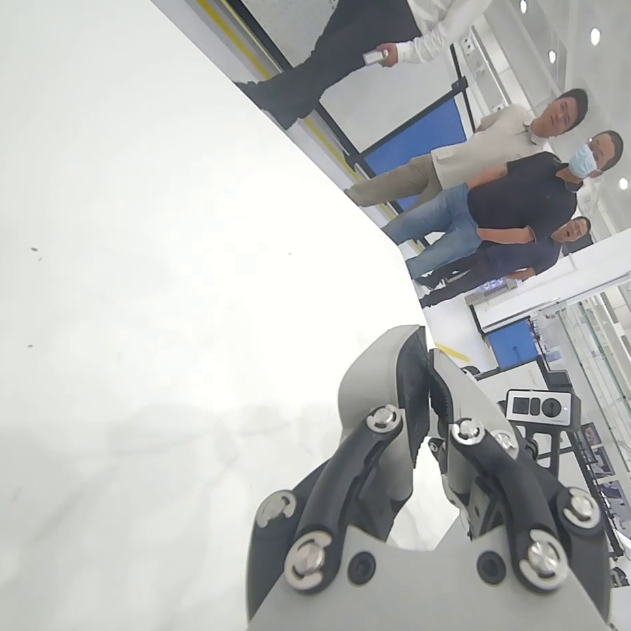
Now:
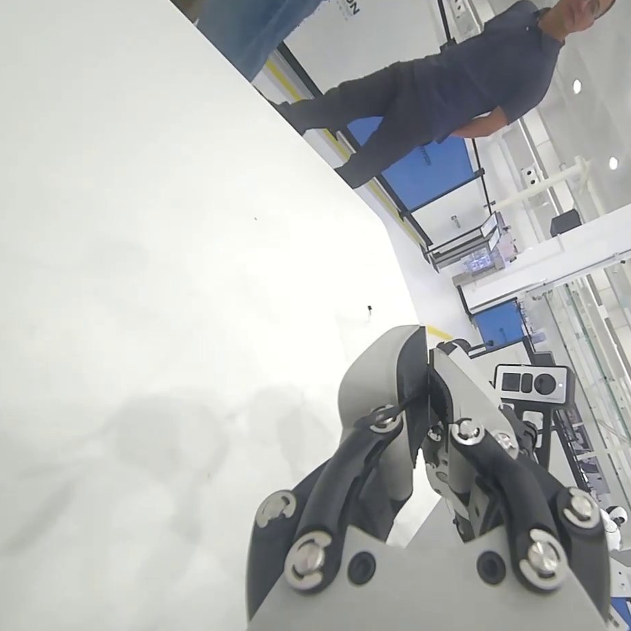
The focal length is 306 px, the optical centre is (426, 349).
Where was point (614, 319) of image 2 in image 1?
out of view
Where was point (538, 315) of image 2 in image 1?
[552, 333]
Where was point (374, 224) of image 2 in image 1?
[386, 248]
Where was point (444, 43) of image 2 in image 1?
[454, 79]
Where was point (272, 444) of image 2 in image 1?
[283, 456]
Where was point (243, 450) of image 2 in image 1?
[255, 462]
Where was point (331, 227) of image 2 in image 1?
[344, 251]
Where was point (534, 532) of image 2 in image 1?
on the gripper
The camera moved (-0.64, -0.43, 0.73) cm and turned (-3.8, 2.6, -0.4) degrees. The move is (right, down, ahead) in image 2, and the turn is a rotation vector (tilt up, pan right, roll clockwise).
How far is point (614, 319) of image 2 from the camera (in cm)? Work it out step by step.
Same point in image 1: out of view, so can't triangulate
Depth ≈ 476.1 cm
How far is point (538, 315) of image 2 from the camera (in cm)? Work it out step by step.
Same point in image 1: (552, 333)
Lens distortion: small
Corrected for the turn = (552, 333) rotated by (3.8, -2.6, 0.4) degrees = (537, 314)
Parallax in x = 537 − 538 = -1 px, too small to triangulate
Depth ≈ 504.0 cm
